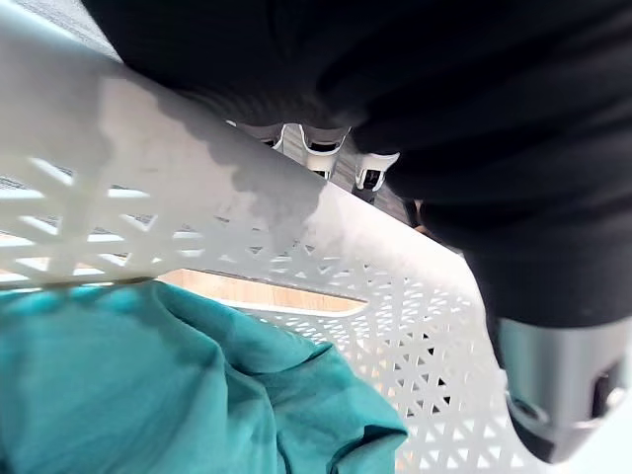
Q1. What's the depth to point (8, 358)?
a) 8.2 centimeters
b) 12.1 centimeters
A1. a)

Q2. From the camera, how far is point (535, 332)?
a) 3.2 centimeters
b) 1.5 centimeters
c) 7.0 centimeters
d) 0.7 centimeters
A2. c)

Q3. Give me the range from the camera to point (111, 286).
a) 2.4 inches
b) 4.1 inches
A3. b)

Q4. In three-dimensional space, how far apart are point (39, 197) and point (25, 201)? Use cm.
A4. 0.3 centimeters.

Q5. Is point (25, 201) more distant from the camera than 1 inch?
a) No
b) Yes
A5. b)

